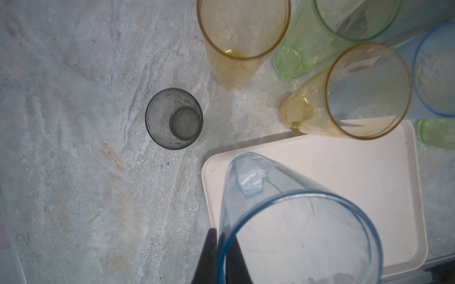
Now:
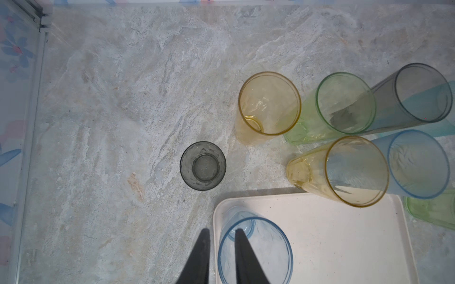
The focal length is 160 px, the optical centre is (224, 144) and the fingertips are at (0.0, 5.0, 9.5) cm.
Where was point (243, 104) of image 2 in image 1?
[209, 29]
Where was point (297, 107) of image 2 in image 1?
[285, 10]
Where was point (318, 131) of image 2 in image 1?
[315, 52]
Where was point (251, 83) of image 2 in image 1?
out of view
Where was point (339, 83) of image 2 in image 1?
out of view
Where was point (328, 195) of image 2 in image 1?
[331, 133]
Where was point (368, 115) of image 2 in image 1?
[389, 10]
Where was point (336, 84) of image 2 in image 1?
out of view
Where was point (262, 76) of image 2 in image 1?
out of view
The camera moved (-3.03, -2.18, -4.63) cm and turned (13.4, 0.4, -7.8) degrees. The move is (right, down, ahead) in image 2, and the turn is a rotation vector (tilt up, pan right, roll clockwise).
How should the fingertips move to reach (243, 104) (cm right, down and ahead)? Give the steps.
Match in image 1: (209, 29)
Lens distortion: small
Corrected for the turn = (209, 29) rotated by (-13.4, -0.4, 7.8) degrees = (221, 77)
Disparity in y = 77 − 104 = -27 px
Pixels from centre = 77 − 144 = -67 px
Depth = (focal length × move down − pixels from centre × move ahead) / disparity = (160 × (-2.18) − (-67) × (-4.63)) / (-27) = (-348.8 − 310.21) / (-27) = -659.01 / (-27) = 24.4 cm
Right of the camera ≈ 2.9 cm
Down from the camera ≈ -5.8 cm
Offset = (right, down, depth) − fingertips = (2.9, -5.8, 24.4) − (0.0, 5.0, 9.5) = (2.9, -10.8, 14.9) cm
Would the fingertips close on that exact spot? no
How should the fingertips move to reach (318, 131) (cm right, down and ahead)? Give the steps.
Match in image 1: (315, 52)
Lens distortion: small, but non-square pixels can throw off triangulation
Depth ≈ 23.0 cm
Right of the camera ≈ 13.5 cm
Down from the camera ≈ -1.7 cm
Offset = (right, down, depth) − fingertips = (13.5, -1.7, 23.0) − (0.0, 5.0, 9.5) = (13.5, -6.7, 13.5) cm
Would the fingertips close on that exact spot? no
